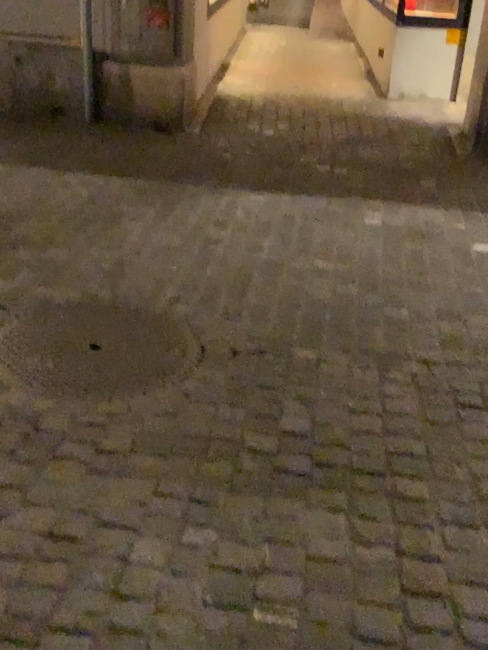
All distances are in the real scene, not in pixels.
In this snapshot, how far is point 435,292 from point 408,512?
1516 millimetres

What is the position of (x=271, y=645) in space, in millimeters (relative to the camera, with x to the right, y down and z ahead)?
(56, 634, 1607)

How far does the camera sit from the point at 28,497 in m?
1.97

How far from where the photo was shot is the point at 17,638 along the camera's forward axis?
157 cm

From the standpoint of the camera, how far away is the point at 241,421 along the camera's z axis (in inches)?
93.4

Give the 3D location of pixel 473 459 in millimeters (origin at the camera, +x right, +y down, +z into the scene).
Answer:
(649, 379, 2281)

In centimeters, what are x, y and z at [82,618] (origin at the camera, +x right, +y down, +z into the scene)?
(-32, 59, 162)

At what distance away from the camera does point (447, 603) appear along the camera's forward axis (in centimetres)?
175

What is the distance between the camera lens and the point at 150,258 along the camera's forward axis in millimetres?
3535

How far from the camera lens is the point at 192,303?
124 inches

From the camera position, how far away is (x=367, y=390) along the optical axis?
2598 millimetres

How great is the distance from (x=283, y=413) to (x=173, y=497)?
53cm

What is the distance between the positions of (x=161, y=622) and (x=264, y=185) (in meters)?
3.25

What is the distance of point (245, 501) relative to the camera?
203 cm

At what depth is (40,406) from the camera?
7.77ft

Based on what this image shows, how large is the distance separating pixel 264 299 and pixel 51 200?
149 centimetres

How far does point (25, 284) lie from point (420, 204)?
2287 millimetres
